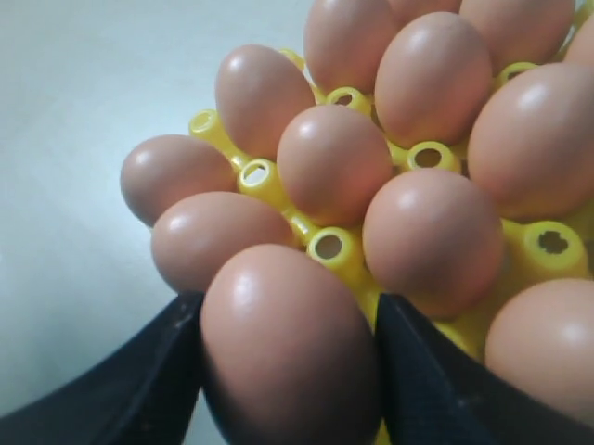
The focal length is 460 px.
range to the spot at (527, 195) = 14.6 centimetres.
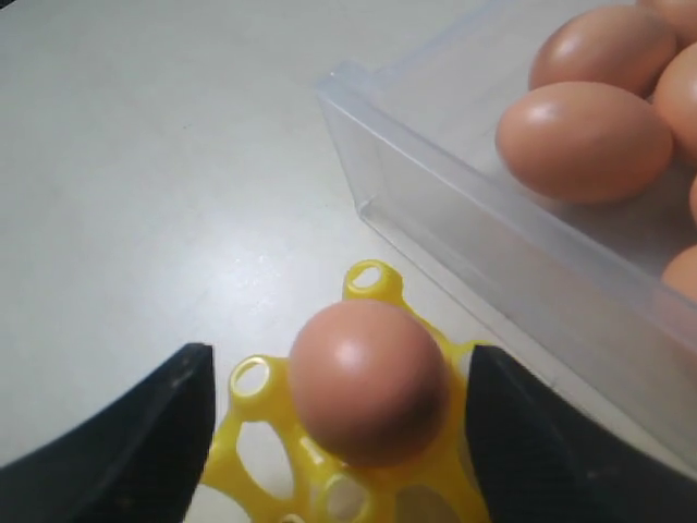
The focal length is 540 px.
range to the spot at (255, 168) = 29.3 centimetres.
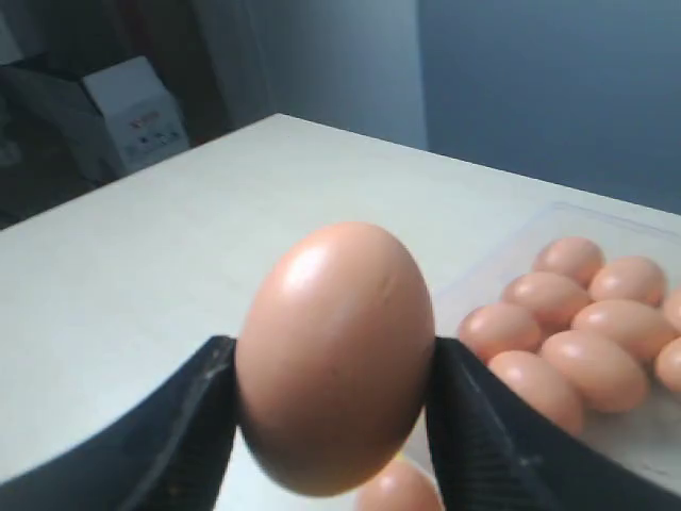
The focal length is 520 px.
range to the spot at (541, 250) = 42.0 centimetres.
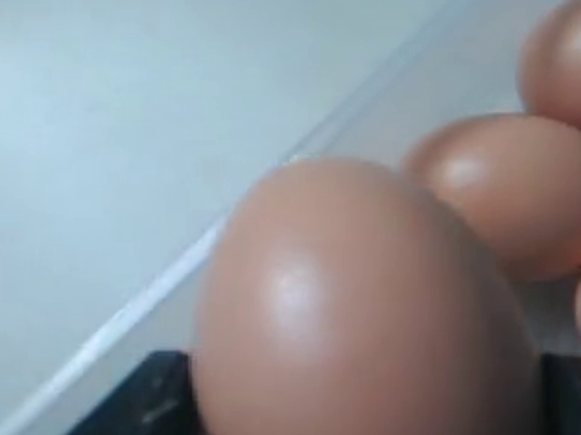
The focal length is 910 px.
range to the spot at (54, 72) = 30.9 centimetres.
